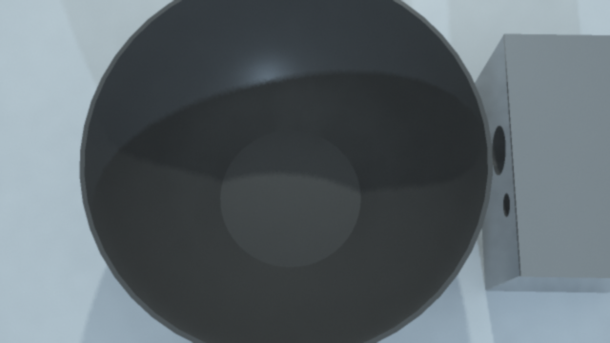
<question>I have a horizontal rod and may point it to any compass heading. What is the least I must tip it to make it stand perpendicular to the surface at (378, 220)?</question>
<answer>54 deg.</answer>
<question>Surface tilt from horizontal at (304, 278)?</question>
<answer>36 deg.</answer>
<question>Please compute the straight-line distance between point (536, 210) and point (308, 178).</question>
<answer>14 cm.</answer>
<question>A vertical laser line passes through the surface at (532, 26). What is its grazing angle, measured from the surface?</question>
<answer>90 deg.</answer>
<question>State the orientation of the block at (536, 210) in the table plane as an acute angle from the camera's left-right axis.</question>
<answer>89 deg.</answer>
